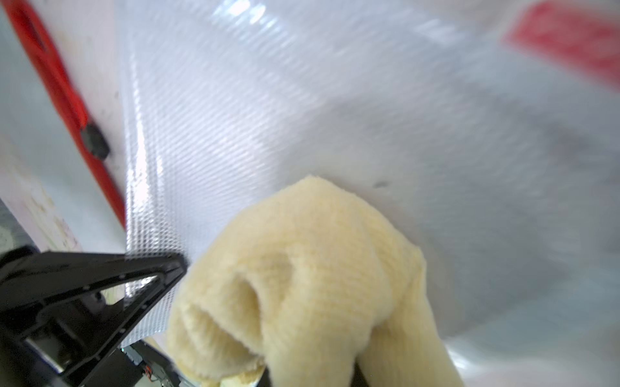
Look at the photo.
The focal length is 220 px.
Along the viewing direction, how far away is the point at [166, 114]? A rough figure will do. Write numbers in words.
ten centimetres
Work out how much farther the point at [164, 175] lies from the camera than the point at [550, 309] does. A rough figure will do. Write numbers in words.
five centimetres
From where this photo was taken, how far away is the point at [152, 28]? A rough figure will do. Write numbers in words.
eight centimetres
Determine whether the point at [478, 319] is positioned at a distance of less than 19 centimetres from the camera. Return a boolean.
true
